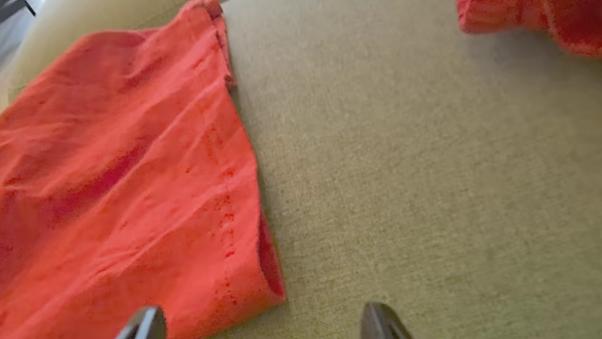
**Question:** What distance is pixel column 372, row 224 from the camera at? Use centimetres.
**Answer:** 16.5cm

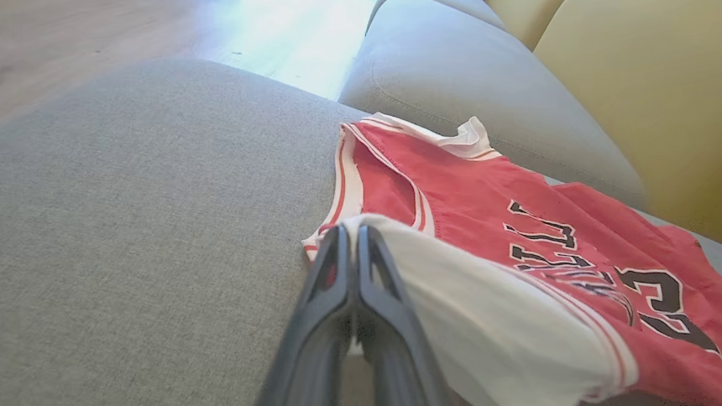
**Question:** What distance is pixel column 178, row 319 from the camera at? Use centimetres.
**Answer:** 19.4cm

